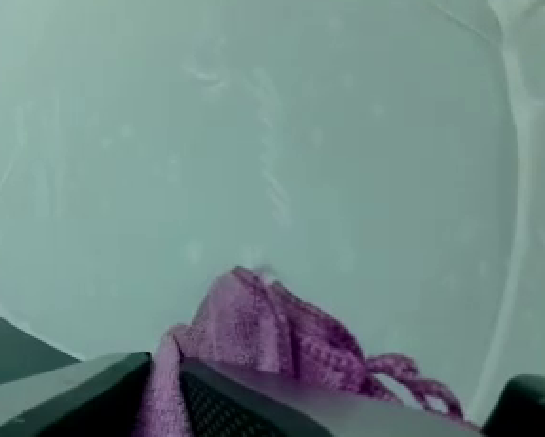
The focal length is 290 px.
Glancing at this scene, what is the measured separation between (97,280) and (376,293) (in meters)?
0.13

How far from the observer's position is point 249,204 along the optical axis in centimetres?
11.2

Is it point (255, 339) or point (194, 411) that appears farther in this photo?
point (255, 339)

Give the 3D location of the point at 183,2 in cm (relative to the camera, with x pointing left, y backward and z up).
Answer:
(3.5, -11.1, 10.2)

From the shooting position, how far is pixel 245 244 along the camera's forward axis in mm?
113

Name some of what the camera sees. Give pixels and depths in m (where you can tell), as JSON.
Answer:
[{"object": "cloth", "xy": [223, 350], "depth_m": 0.107}, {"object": "frosted glass", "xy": [329, 37]}]

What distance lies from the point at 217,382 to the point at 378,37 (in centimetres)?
13.5

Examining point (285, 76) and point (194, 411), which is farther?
point (285, 76)

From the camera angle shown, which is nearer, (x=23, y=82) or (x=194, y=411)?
(x=194, y=411)

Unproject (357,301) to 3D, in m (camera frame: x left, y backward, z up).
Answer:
(-0.032, -0.109, -0.030)

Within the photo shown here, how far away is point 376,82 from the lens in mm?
104

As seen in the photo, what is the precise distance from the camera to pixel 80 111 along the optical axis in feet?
0.40

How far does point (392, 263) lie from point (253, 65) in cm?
9.1

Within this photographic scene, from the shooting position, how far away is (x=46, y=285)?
13.0 centimetres

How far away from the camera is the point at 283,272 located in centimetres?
11.2

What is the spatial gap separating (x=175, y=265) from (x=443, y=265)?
0.10 metres

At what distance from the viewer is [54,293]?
0.423 feet

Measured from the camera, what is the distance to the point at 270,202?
0.365 ft
